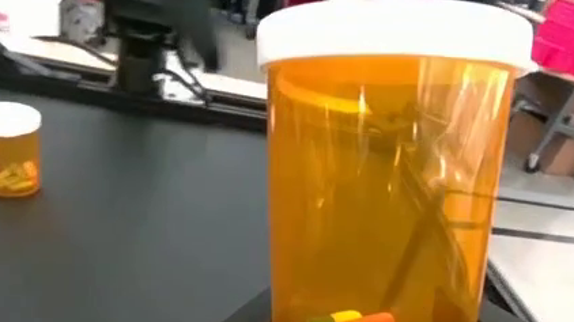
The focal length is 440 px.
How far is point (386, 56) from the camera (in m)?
0.066
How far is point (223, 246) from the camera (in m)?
0.394
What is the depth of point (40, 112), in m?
0.485
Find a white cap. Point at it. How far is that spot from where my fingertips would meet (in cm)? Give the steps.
Where the fingertips would meet: pixel (359, 302), depth ≈ 10.9 cm
White cap: pixel (388, 26), depth ≈ 6.4 cm
Ahead = object depth - fingertip depth = 6.4 - 10.9 = -4.5 cm
Right of the fingertips ≈ 0.0 cm
Down from the fingertips ≈ -4.8 cm
Distance = sqrt(ahead^2 + right^2 + down^2) = sqrt((-4.5)^2 + 0.0^2 + (-4.8)^2) = 6.6 cm
